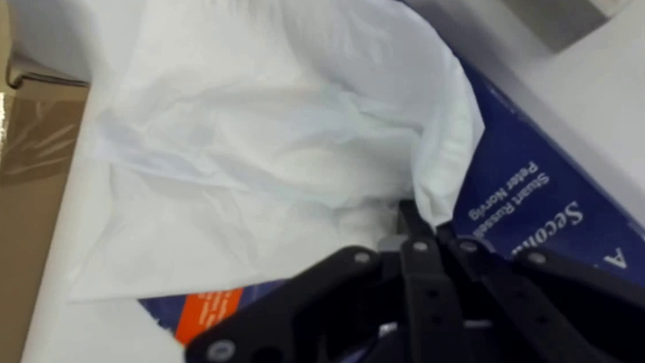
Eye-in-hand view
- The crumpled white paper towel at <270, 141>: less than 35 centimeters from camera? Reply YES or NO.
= YES
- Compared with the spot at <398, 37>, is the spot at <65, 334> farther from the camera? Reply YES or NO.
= YES
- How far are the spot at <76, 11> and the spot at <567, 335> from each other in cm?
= 28.5
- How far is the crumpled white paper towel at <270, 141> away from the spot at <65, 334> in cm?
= 21.5
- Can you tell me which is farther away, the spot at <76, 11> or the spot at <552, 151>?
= spot at <76, 11>
